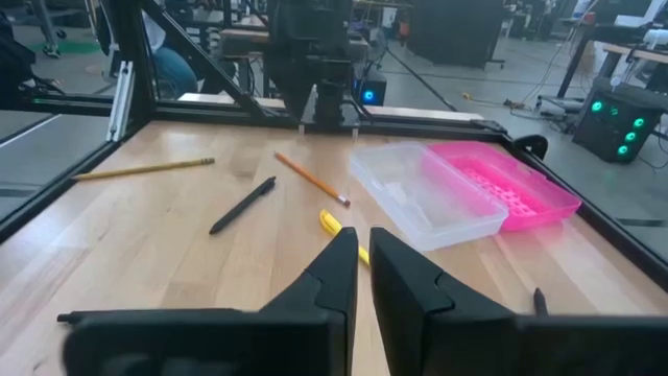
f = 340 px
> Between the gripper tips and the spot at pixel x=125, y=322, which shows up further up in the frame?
The gripper tips are further up in the frame.
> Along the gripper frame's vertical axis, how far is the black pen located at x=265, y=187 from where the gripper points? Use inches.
It's 4 inches down in the gripper's frame.
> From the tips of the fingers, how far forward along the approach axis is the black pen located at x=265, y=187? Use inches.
Looks like 14 inches.
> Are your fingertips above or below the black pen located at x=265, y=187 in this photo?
In the photo, the fingertips are below the black pen located at x=265, y=187.
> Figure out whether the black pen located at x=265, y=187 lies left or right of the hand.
Left, I think.
